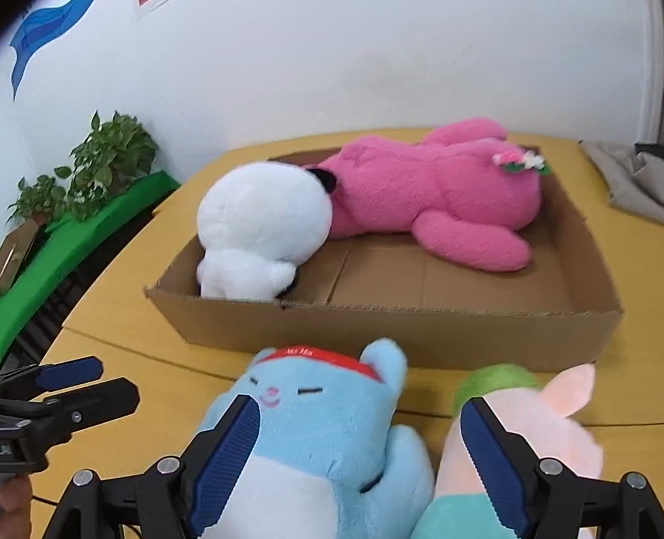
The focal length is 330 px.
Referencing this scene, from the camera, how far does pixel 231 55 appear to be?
0.813 metres

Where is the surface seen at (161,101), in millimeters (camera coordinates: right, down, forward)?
(-639, -641, 977)

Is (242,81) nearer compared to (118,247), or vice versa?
(242,81)

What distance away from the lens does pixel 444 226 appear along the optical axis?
352mm

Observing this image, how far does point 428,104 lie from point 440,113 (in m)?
0.040

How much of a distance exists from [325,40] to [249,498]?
3.131 ft

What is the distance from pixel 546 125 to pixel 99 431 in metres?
1.112

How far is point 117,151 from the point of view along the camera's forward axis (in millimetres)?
958

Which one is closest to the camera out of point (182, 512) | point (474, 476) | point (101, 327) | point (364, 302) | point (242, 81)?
point (182, 512)

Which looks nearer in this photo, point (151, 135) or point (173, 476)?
point (173, 476)

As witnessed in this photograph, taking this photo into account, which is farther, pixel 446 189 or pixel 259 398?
pixel 446 189

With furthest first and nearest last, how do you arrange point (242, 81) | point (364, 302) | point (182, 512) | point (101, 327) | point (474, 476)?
point (242, 81)
point (101, 327)
point (364, 302)
point (474, 476)
point (182, 512)

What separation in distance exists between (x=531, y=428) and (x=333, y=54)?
92.5cm

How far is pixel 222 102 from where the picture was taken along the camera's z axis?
3.072 feet

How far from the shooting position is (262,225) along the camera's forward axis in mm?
322

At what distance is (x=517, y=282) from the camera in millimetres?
316

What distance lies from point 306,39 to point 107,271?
2.506 ft

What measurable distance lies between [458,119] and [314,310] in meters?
0.776

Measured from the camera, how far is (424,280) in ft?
1.141

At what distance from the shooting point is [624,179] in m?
0.407

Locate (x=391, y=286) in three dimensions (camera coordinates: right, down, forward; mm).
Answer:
(64, 19, 350)

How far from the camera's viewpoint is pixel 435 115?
2.584 ft

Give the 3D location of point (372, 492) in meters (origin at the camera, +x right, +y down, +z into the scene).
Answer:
(0.021, 0.127, 0.153)
